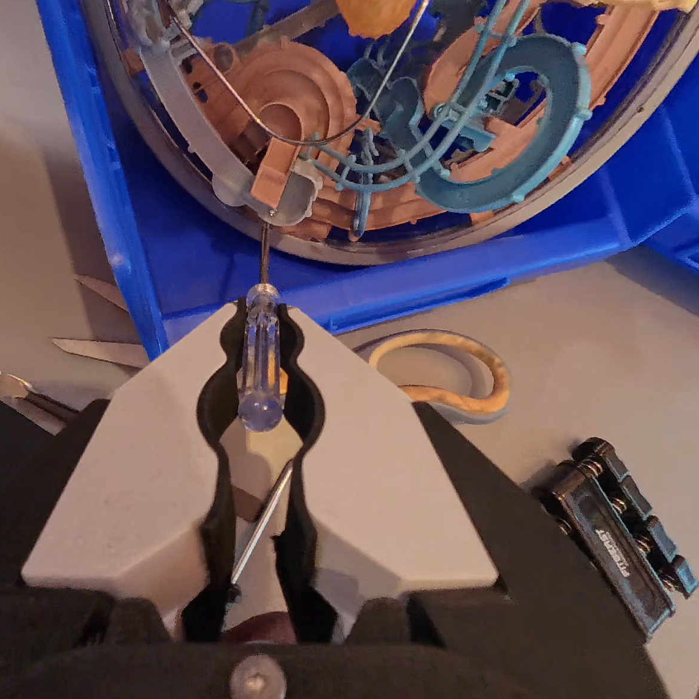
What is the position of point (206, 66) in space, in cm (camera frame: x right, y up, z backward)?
(-5.2, 10.0, -16.3)

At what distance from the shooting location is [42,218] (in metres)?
0.185

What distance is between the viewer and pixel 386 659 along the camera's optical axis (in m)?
0.053

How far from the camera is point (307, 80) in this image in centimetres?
16.9

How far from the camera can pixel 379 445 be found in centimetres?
8.6

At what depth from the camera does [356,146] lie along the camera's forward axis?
0.184 metres

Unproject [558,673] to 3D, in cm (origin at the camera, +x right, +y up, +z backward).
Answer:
(2.3, -3.7, -5.9)

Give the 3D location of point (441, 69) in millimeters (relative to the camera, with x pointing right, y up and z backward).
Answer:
(30, 98, -176)

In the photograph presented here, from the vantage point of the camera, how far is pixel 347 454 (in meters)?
0.083

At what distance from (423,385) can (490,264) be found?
0.219 feet

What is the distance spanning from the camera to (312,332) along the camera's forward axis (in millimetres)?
116

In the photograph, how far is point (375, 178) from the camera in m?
0.189

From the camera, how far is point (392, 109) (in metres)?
0.185

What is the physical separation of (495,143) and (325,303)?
83 mm

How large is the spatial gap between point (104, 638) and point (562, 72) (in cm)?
17.8
